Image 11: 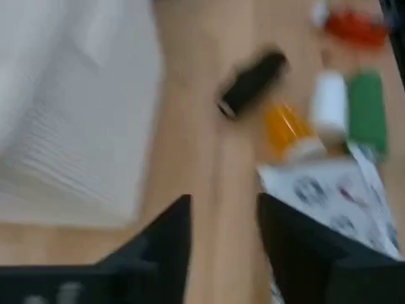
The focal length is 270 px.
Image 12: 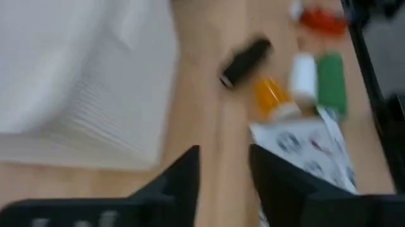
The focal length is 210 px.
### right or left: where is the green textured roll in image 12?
right

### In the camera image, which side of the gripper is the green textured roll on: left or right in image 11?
right

